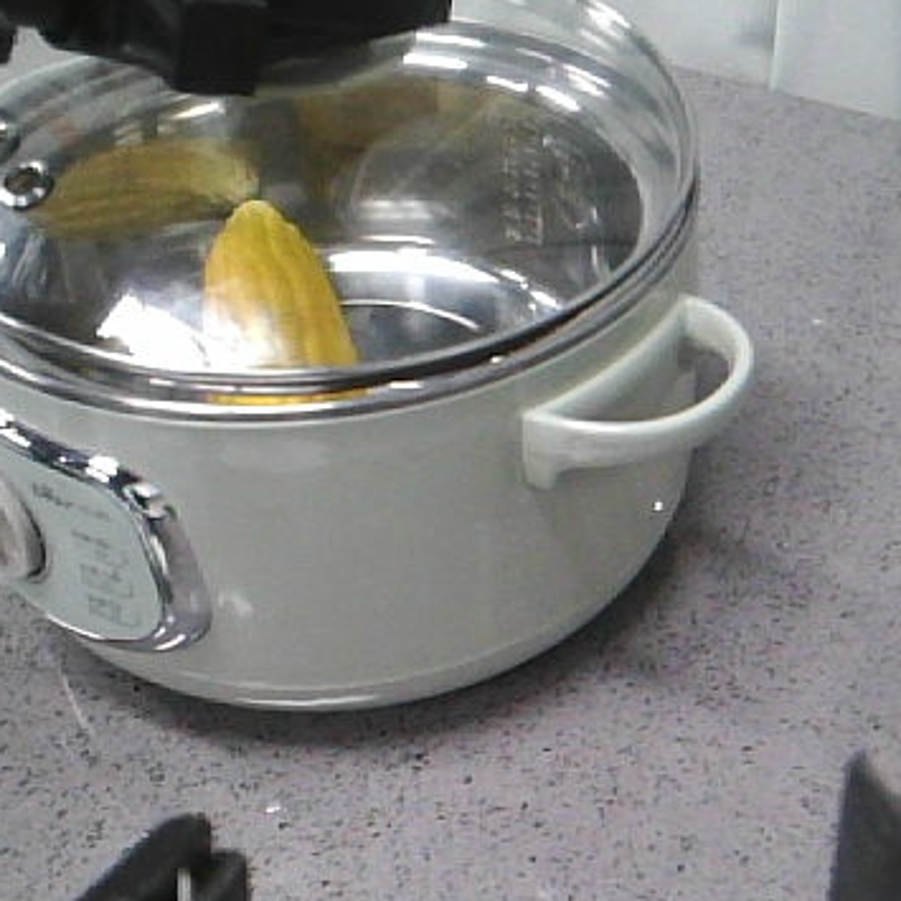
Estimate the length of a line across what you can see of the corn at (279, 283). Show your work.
True size ≈ 4.3 cm
Opposite edges: (204, 287), (330, 281)
Size in pixels = √((330 - 204)² + (287 - 281)²) = 126 px
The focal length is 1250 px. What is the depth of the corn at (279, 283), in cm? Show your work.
Depth = focal length × true size / size in pixels = 1250 × 4.3 / 126 = 42.7 cm
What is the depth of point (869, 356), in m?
0.538
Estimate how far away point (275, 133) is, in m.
0.470
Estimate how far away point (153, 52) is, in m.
0.279
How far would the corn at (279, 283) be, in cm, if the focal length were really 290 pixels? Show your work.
Depth = focal length × true size / size in pixels = 290 × 4.3 / 126 = 9.9 cm
